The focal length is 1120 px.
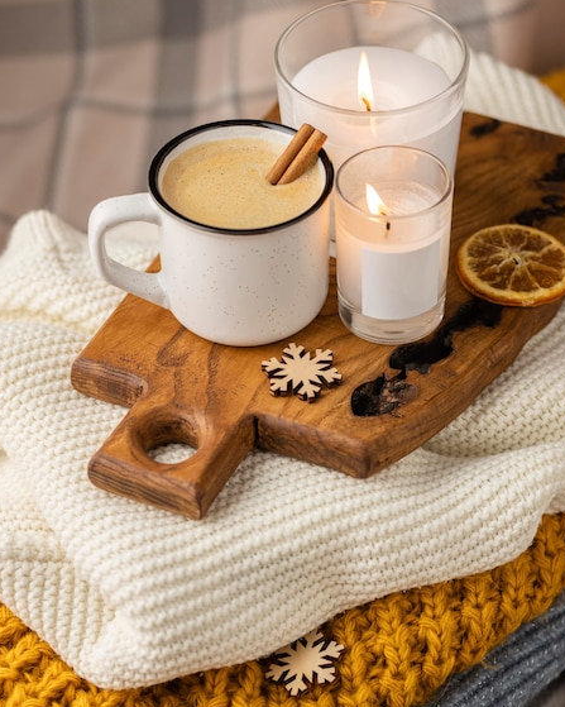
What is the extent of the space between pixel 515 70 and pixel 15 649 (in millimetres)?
717

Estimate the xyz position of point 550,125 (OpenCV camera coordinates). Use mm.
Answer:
(253, -215, 1058)

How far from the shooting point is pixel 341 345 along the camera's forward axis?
771mm

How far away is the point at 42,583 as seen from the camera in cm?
70

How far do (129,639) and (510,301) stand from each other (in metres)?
0.35

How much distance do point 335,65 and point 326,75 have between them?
0.05 ft

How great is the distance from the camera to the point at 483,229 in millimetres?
862

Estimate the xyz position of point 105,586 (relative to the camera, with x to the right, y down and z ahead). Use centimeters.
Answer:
(-11, 14, 67)

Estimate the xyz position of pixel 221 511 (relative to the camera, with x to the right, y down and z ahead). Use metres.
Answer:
(-0.04, 0.10, 0.71)

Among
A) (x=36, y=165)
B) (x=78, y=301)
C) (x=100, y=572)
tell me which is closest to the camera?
(x=100, y=572)

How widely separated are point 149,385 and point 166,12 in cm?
88

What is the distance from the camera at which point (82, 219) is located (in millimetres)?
1425

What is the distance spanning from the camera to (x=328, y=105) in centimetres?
78

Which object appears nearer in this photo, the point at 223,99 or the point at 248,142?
the point at 248,142

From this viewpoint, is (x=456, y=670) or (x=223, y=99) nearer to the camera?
(x=456, y=670)

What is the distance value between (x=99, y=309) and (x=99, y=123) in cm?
69

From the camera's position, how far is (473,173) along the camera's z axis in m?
0.94

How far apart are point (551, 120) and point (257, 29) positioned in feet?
1.60

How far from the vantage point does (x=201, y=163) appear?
75 centimetres

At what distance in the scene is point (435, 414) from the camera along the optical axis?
73cm

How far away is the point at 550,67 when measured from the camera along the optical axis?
1429 mm

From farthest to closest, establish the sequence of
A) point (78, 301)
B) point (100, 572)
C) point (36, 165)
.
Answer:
point (36, 165), point (78, 301), point (100, 572)

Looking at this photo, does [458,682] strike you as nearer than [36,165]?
Yes
